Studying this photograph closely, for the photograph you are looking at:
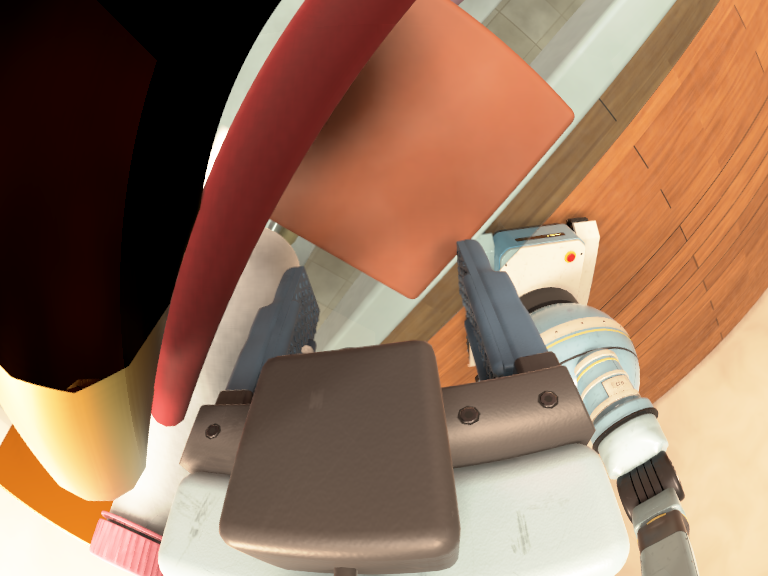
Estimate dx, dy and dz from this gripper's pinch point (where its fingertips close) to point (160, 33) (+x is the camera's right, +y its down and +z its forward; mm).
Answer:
(-14, -11, -145)

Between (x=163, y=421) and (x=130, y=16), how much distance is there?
80 mm

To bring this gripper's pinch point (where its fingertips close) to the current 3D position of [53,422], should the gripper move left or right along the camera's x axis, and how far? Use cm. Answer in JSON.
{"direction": "left", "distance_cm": 1.9}

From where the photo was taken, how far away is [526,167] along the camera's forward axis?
14.8 centimetres

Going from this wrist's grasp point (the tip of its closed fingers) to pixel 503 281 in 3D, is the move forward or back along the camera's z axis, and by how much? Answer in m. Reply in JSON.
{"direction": "back", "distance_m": 0.043}

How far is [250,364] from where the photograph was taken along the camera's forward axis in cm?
10.2

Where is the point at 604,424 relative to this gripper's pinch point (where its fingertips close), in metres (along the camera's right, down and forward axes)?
(0.499, 0.314, 0.445)

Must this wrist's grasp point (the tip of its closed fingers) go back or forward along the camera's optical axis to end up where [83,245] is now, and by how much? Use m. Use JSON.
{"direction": "back", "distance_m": 0.138}

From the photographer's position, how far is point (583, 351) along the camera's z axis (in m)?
0.79

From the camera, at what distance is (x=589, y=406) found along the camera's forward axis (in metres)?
0.69

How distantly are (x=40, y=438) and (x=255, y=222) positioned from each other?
3.3 centimetres

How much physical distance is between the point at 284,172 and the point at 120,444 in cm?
3.2

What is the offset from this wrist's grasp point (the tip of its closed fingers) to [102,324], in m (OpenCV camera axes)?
(-0.030, 0.009, -0.132)

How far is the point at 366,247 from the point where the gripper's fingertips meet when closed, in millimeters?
24

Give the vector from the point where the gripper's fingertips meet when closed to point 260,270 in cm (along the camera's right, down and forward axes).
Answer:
(-7.3, -0.6, 3.2)

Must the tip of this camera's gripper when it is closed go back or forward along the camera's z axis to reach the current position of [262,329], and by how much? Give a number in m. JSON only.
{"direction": "back", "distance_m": 0.041}

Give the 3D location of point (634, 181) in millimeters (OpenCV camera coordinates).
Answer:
(1048, -446, 1084)

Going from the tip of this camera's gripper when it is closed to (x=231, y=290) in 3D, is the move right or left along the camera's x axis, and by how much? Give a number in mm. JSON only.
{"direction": "left", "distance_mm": 22}

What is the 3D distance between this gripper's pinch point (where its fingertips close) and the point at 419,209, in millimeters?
38

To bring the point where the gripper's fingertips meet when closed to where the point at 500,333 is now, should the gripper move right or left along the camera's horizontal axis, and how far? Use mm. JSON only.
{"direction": "right", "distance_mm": 35}
